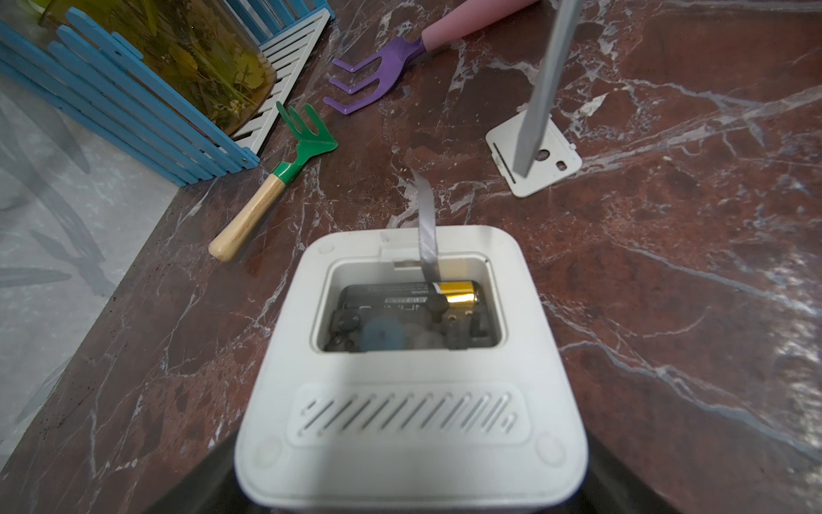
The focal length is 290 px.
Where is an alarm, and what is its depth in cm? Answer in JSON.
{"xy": [400, 467], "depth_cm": 6.2}
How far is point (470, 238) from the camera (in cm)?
10.9
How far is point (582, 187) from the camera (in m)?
0.150
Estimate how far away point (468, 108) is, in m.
0.219
